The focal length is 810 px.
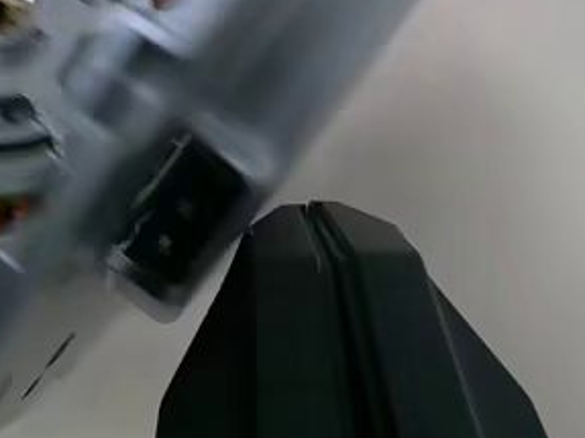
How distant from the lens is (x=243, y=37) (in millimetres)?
80

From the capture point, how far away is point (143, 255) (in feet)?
0.275

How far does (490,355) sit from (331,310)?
14mm

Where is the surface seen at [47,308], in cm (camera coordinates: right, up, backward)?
(-2.7, -1.0, -8.8)

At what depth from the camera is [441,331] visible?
2.77 inches

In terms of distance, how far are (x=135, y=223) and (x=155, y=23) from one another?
0.021 meters

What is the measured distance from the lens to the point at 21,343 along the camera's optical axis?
89 mm

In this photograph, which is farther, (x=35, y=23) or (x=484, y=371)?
(x=35, y=23)

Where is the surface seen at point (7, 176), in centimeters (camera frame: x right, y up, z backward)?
(-4.8, 0.7, -13.3)

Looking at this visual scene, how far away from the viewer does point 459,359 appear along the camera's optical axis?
71 millimetres

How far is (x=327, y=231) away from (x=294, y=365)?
0.019m

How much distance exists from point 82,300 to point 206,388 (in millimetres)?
32

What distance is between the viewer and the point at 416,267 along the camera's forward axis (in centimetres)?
7.7

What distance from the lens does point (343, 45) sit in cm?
9.5

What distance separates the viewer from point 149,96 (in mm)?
78

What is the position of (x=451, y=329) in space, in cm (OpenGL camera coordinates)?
(1.4, -1.0, -7.5)

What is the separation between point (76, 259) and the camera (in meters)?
0.084

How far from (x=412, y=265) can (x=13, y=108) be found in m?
0.088
